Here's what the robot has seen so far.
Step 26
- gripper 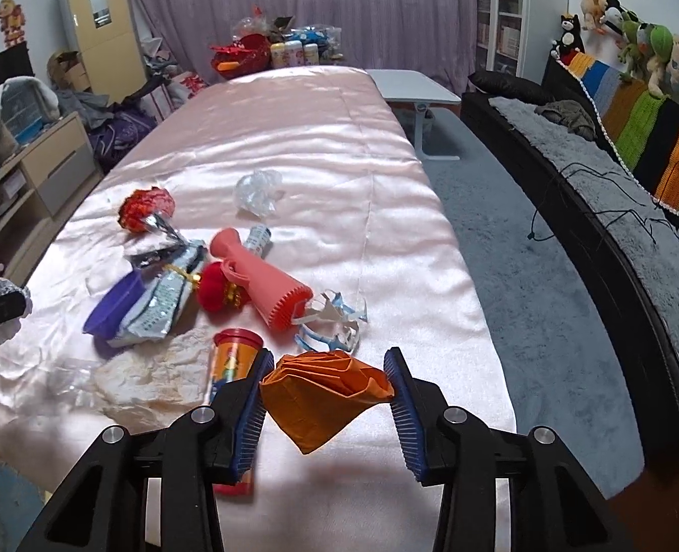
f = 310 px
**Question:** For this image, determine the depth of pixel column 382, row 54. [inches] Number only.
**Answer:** 71.4

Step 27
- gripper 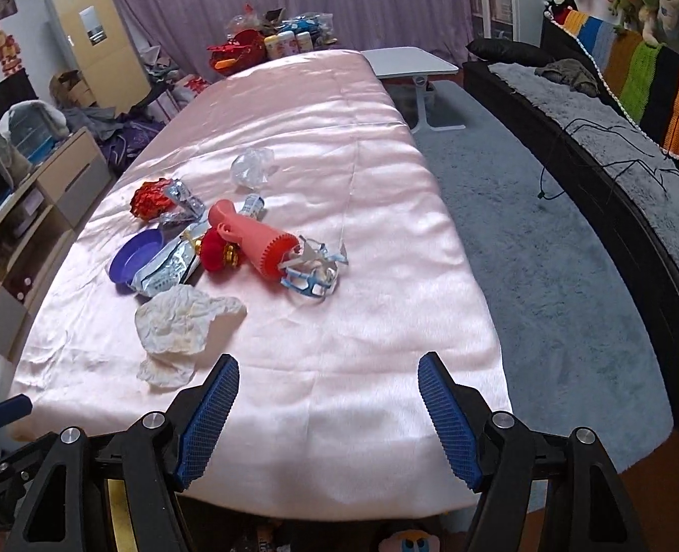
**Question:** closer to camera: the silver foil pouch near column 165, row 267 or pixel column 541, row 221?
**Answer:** silver foil pouch near column 165, row 267

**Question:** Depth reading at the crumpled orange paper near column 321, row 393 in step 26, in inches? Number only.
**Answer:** 3.8

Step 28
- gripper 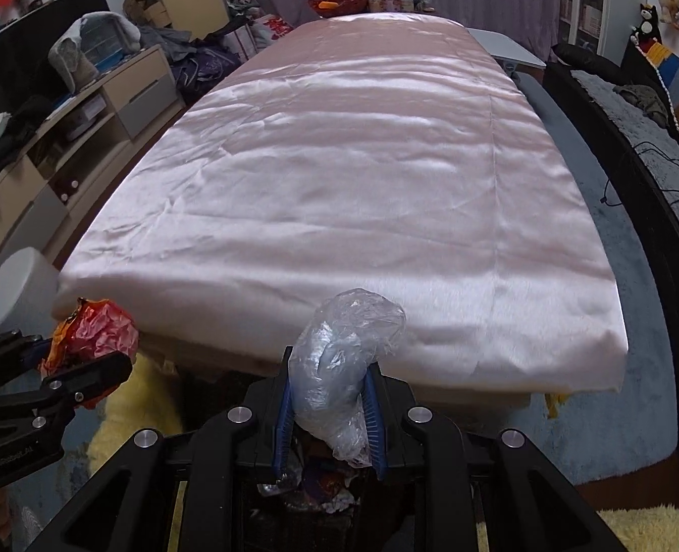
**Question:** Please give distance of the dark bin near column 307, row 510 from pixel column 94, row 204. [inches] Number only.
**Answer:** 59.0

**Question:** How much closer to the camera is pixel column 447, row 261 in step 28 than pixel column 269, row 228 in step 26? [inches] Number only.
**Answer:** 3.7

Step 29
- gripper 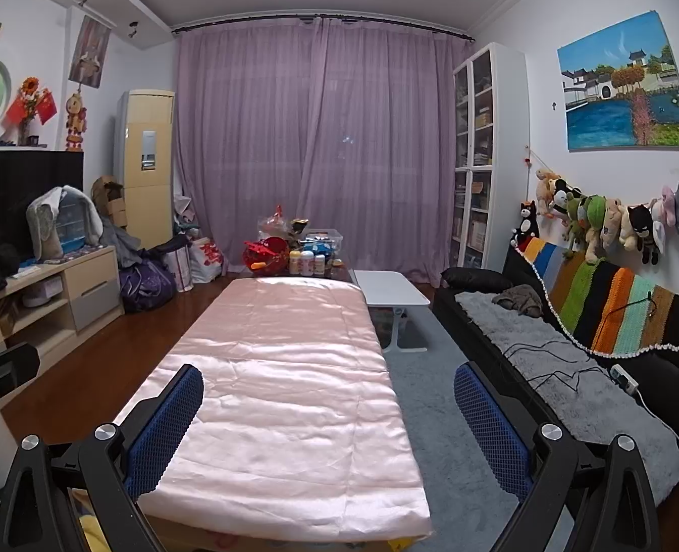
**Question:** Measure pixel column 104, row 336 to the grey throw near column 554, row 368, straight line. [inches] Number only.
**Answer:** 89.4

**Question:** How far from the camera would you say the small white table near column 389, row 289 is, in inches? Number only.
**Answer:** 64.9

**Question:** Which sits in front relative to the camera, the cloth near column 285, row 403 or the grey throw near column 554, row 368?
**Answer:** cloth

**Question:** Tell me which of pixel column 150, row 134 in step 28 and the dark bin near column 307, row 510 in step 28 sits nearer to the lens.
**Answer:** dark bin near column 307, row 510 in step 28

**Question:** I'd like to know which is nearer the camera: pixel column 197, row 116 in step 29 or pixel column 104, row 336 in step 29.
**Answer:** pixel column 104, row 336 in step 29

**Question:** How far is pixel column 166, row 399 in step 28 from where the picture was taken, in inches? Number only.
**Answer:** 17.3

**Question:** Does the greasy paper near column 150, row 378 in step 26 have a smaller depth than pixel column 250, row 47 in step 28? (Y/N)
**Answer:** Y.

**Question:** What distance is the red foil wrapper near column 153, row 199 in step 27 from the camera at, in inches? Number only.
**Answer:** 12.6

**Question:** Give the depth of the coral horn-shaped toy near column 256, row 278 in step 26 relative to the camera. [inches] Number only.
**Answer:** 8.0

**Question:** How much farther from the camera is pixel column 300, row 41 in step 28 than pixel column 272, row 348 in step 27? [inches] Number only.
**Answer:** 16.4

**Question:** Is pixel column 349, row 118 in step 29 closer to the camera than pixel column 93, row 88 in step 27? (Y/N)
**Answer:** N.

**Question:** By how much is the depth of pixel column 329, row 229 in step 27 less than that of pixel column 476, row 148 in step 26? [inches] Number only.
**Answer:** 38.4

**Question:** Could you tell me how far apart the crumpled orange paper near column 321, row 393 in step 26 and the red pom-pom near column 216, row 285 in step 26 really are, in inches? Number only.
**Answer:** 5.5

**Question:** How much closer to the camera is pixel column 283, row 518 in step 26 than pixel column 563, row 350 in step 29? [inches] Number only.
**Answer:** 37.5

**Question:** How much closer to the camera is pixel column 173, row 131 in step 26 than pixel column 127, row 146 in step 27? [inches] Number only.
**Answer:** 35.9

